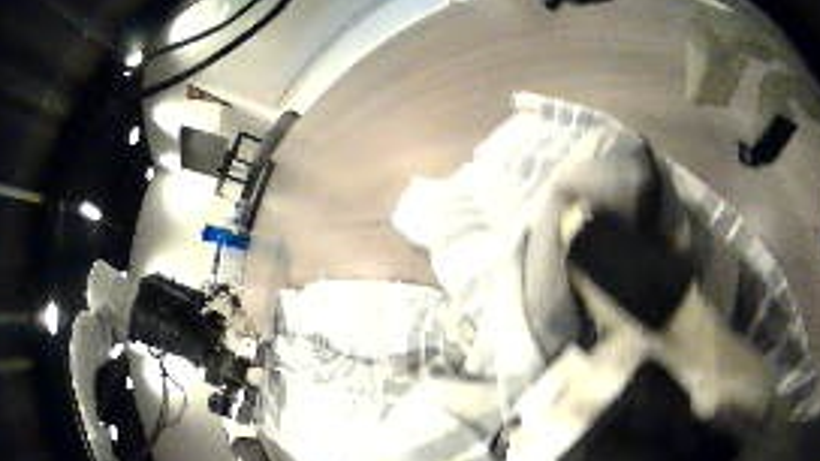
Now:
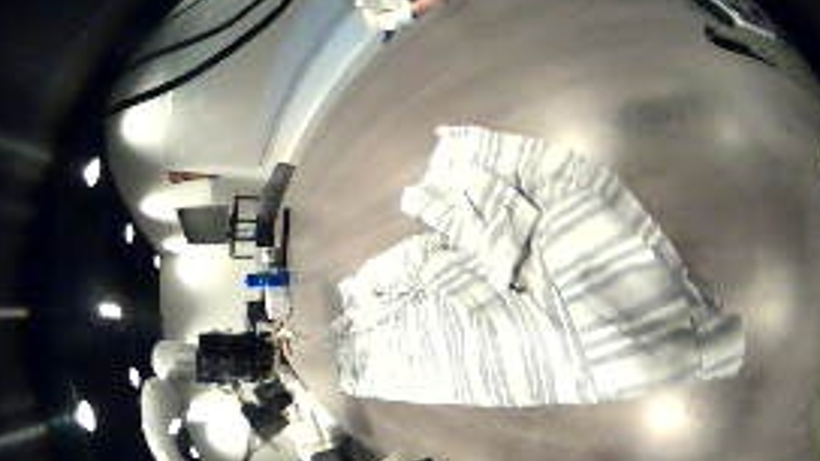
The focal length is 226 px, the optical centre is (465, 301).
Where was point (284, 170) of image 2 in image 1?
[290, 119]
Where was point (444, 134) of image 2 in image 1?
[527, 104]
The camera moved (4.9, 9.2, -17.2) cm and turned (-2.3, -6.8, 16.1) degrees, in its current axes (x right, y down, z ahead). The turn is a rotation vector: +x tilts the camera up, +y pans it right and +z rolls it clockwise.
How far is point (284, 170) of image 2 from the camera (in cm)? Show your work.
Same point in image 1: (290, 119)
Lens distortion: too large to triangulate
Depth by eye: about 121.7 cm
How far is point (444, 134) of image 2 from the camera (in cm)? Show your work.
Same point in image 1: (527, 104)
Lens distortion: too large to triangulate
Depth by eye: about 29.4 cm
